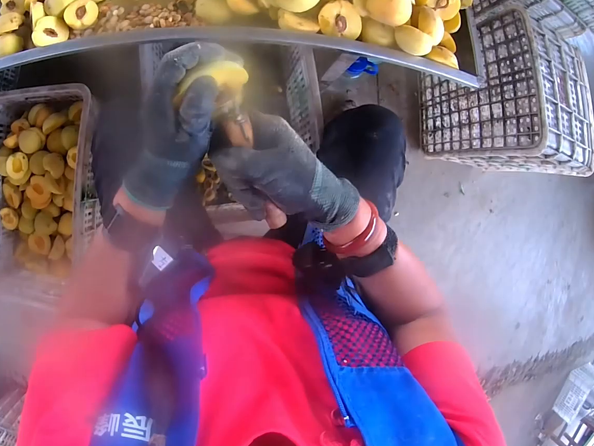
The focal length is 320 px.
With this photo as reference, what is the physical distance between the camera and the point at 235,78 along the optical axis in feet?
0.779

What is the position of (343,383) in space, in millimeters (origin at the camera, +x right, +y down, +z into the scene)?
(38, 117, 215)

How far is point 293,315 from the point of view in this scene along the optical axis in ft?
1.015

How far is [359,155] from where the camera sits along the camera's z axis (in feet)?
1.440

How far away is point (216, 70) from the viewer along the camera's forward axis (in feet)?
0.742

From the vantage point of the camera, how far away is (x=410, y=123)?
96.4cm

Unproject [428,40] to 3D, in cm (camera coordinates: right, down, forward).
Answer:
(23.1, -30.2, 44.0)

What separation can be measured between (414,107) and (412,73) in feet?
0.405

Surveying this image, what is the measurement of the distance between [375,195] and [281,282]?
0.192m

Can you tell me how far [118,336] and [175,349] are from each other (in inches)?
2.47

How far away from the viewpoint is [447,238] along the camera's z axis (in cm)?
105.7

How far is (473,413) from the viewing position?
20.5cm

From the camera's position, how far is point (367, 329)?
11.70 inches

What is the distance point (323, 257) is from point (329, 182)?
0.321ft

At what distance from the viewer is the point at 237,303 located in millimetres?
317

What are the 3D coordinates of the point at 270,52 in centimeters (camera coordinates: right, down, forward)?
(-5.7, -47.9, 81.0)
